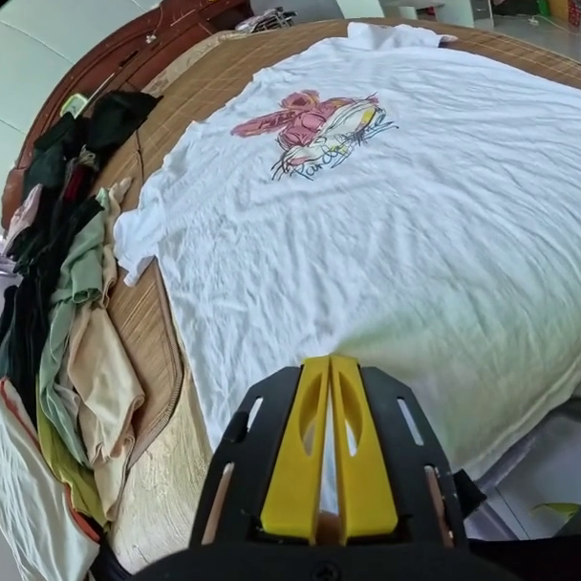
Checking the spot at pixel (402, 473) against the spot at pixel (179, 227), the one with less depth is the spot at pixel (402, 473).
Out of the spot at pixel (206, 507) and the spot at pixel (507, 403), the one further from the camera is the spot at pixel (507, 403).
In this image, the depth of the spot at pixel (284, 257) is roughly 12.0 in.
